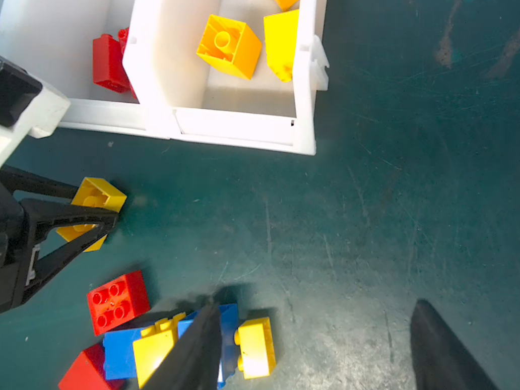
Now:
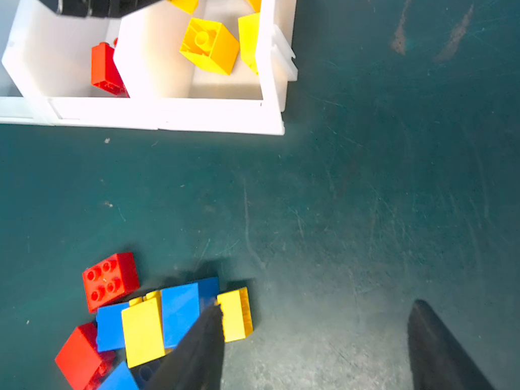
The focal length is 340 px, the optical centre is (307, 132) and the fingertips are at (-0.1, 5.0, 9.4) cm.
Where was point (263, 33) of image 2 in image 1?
[301, 43]
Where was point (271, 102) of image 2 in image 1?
[305, 120]
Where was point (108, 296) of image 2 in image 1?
[116, 321]
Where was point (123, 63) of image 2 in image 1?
[132, 70]
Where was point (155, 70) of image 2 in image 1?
[167, 74]
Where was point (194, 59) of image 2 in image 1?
[212, 62]
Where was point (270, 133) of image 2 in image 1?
[299, 152]
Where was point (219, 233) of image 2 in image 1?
[238, 255]
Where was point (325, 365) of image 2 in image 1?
out of view
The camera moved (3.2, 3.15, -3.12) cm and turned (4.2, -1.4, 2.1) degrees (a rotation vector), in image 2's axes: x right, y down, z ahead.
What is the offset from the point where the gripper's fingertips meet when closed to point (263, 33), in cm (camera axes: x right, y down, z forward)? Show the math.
In image 1: (301, 43)
Lens distortion: small
Corrected for the turn = (301, 43) rotated by (-4.2, 1.4, -2.1) degrees = (307, 69)
Parallax in x = 307 − 263 = 44 px
Pixels from centre = 307 − 307 = 0 px
Depth = (focal length × move right − pixels from centre × move ahead) ÷ parallax = (340 × 3.2 − 0 × (-3.12)) ÷ 44 = (1088 − 0) ÷ 44 = 1088 ÷ 44 = 24.7 cm
Right of the camera ≈ -3.2 cm
Down from the camera ≈ -6.7 cm
From the fingertips = (right, down, depth) − fingertips = (-3.2, -6.7, 24.7) − (-0.1, 5.0, 9.4) = (-3.1, -11.7, 15.3) cm
Between the fingers? no
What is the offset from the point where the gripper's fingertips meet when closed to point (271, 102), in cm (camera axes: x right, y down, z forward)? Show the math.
In image 1: (305, 120)
Lens distortion: small
Corrected for the turn = (305, 120) rotated by (-4.2, 1.4, -2.1) degrees = (313, 145)
Parallax in y = 145 − 102 = 43 px
Pixels from centre = 145 − 132 = 13 px
Depth = (focal length × move down − pixels from centre × move ahead) ÷ parallax = (340 × 3.15 − 13 × (-3.12)) ÷ 43 = (1071 − (-40.56)) ÷ 43 = 1111.56 ÷ 43 = 25.9 cm
Right of the camera ≈ -2.8 cm
Down from the camera ≈ -2.1 cm
From the fingertips = (right, down, depth) − fingertips = (-2.8, -2.1, 25.9) − (-0.1, 5.0, 9.4) = (-2.7, -7.1, 16.5) cm
Between the fingers? no
